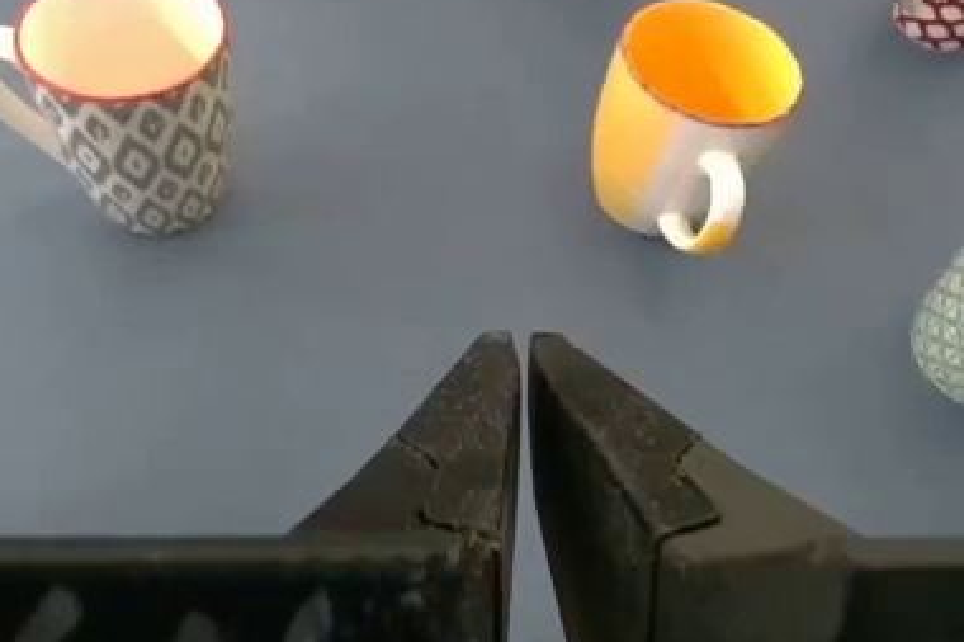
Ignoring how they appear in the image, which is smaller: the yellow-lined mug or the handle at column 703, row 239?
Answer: The handle
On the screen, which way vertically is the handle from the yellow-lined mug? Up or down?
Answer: Down
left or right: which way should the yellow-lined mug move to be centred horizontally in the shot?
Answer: Left
